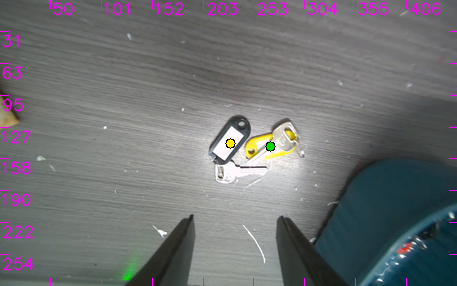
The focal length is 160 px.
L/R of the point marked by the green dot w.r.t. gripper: Right
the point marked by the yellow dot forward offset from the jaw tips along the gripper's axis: 6.5 centimetres
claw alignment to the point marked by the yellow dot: 0.1 centimetres left / 1.9 centimetres up
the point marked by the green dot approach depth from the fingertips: 6.6 centimetres
